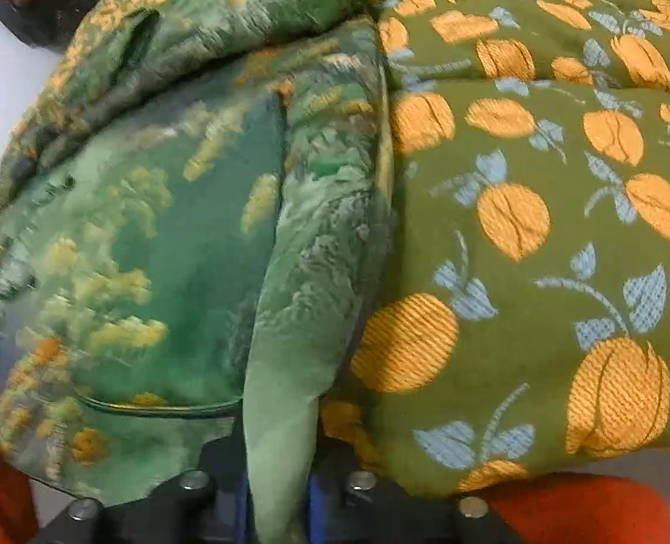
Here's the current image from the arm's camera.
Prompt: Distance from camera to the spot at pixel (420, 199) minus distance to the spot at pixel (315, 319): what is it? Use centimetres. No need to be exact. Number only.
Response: 4

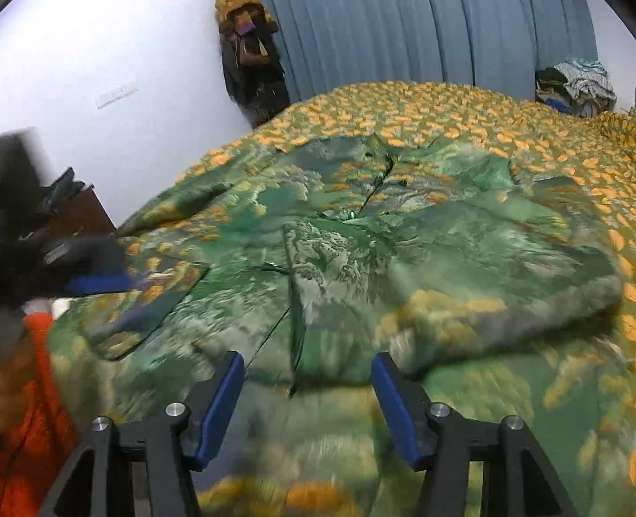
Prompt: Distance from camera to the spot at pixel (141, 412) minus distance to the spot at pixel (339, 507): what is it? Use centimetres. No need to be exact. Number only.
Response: 5

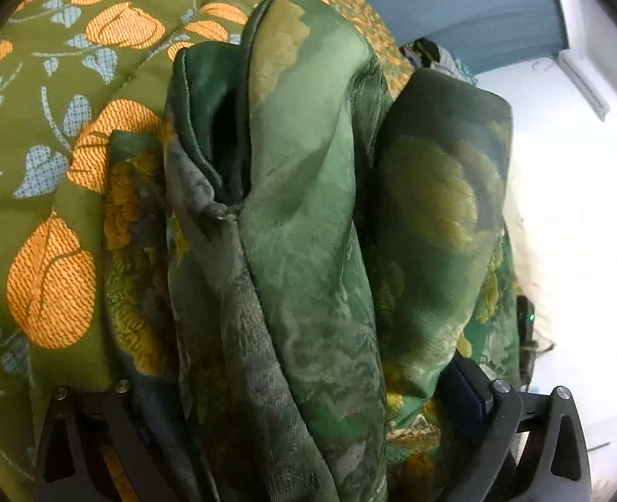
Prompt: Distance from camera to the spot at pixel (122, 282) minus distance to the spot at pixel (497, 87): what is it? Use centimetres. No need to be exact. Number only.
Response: -156

